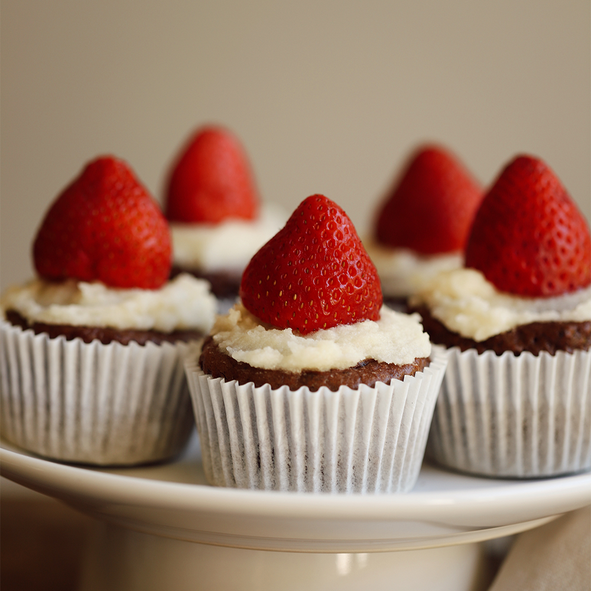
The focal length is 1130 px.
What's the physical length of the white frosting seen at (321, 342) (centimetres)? 5.7 cm
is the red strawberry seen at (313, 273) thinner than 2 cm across no
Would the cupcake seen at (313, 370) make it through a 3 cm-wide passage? no
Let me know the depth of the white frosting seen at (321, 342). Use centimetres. 29.4 cm
